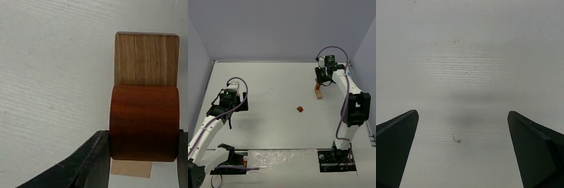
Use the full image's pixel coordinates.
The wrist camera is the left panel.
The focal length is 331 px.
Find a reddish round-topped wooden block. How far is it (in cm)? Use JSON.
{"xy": [144, 121], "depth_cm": 14.3}
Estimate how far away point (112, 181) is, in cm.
28.2
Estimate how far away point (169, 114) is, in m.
0.144
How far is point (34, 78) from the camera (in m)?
0.258
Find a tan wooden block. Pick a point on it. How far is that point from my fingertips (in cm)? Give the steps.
Where the fingertips would meet: at (142, 138), depth ≈ 14.9 cm
Tan wooden block: at (145, 58), depth ≈ 15.4 cm
Forward = object depth - fingertip depth = 15.4 - 14.9 = 0.5 cm
Right of the fingertips ≈ 0.2 cm
Down from the fingertips ≈ -3.6 cm
Distance = √(forward² + right² + down²) = √(0.5² + 0.2² + (-3.6)²) = 3.6 cm
